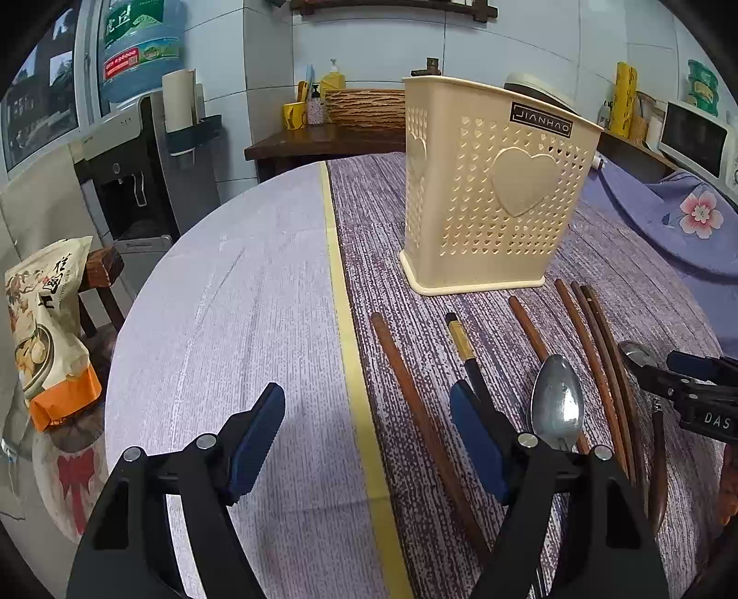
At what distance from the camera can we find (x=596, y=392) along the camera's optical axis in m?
0.145

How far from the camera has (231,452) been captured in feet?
0.213

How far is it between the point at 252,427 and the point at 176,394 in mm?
114

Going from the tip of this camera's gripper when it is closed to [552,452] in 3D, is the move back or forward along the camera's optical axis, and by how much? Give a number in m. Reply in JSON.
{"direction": "back", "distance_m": 0.069}

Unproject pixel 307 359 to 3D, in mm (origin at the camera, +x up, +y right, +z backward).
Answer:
(-31, -38, -171)

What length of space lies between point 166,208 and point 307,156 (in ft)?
1.385

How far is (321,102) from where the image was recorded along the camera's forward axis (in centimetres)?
79.7

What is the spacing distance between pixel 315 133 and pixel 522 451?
0.910m

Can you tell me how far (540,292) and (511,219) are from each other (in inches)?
3.34

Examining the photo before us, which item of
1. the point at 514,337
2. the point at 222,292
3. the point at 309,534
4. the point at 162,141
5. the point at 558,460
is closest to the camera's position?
the point at 558,460

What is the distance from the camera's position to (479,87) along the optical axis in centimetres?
10.5

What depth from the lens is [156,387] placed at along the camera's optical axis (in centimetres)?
14.8

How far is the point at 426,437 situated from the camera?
136 mm

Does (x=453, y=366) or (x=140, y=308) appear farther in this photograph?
(x=140, y=308)

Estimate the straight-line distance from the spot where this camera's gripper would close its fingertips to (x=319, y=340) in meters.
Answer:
0.062

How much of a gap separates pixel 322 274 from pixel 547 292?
7.87 inches

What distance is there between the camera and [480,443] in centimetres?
7.7

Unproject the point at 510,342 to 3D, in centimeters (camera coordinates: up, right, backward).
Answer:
(-2.3, 10.0, -18.0)

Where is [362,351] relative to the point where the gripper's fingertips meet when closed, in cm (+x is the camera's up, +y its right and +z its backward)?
(0.9, -0.3, -4.6)

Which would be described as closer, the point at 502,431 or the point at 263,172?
the point at 502,431

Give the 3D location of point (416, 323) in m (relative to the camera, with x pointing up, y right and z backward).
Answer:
(-0.009, 0.033, -0.194)

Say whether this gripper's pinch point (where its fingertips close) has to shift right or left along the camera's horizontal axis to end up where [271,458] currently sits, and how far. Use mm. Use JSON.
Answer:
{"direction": "left", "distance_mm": 50}

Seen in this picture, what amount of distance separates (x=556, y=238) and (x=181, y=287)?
330 millimetres

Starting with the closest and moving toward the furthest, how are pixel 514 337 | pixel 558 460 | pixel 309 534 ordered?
pixel 558 460
pixel 309 534
pixel 514 337

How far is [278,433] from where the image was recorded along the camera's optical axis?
0.444 feet

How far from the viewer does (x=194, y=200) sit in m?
0.693

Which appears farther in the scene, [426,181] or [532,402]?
[426,181]
